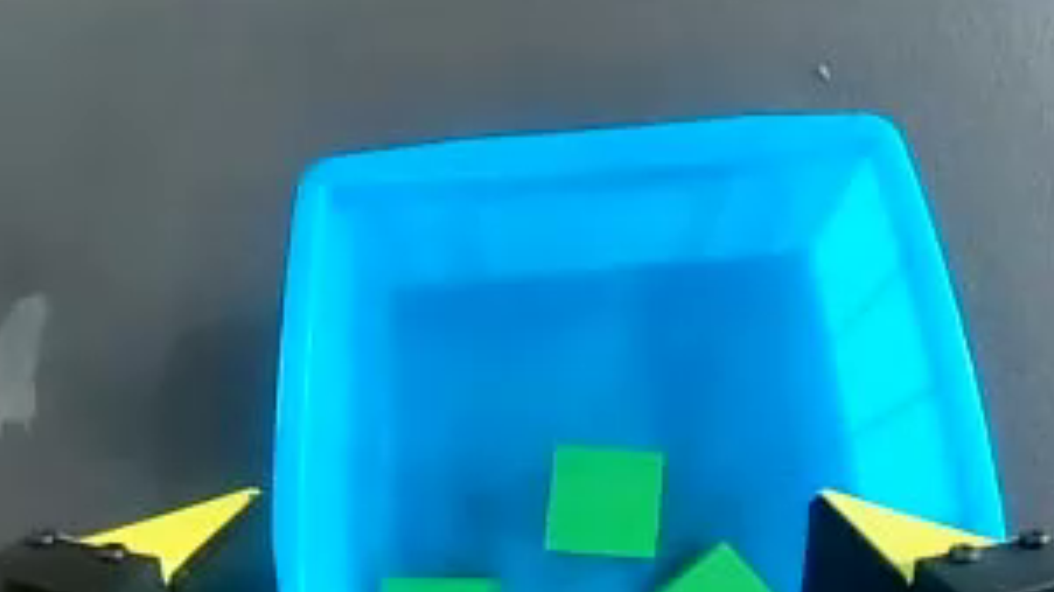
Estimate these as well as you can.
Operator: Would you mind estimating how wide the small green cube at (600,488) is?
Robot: approximately 2.9 cm
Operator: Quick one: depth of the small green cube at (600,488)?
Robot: approximately 19.0 cm
